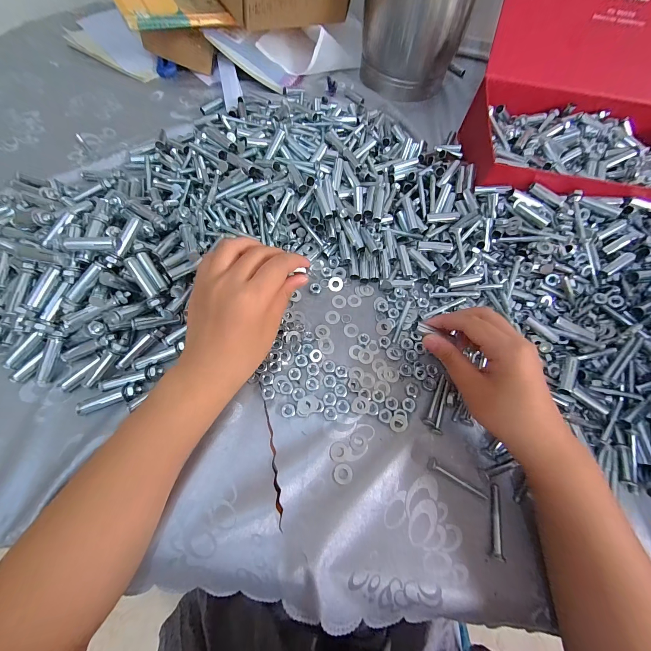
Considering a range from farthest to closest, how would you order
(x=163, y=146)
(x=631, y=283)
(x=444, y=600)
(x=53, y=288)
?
1. (x=163, y=146)
2. (x=631, y=283)
3. (x=53, y=288)
4. (x=444, y=600)

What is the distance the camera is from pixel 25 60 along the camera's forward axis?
47.4 centimetres

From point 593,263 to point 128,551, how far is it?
1.652ft

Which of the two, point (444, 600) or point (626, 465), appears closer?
point (444, 600)

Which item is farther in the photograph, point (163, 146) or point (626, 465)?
point (163, 146)

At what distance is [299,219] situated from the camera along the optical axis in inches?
13.01

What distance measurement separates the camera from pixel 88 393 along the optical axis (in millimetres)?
266

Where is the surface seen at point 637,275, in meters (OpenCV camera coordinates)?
(0.329, -0.053, 0.301)

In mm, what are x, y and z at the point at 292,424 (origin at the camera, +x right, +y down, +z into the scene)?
(-31, 93, 269)

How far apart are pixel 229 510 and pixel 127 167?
436 mm

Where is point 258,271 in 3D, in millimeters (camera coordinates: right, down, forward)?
(-49, -40, 211)

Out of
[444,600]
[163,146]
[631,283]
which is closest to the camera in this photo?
[444,600]

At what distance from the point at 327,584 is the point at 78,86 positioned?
2.438ft

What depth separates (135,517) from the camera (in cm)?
20.0

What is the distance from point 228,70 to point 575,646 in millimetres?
775

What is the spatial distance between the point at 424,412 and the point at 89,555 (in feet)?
0.895

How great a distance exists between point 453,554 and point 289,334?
0.785ft

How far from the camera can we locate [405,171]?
38.2 centimetres

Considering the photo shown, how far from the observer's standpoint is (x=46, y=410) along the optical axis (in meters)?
0.261

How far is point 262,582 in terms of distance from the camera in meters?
0.229

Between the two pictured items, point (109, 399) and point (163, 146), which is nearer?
point (109, 399)

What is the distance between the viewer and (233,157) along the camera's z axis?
0.346 metres

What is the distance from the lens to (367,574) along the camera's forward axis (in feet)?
0.750
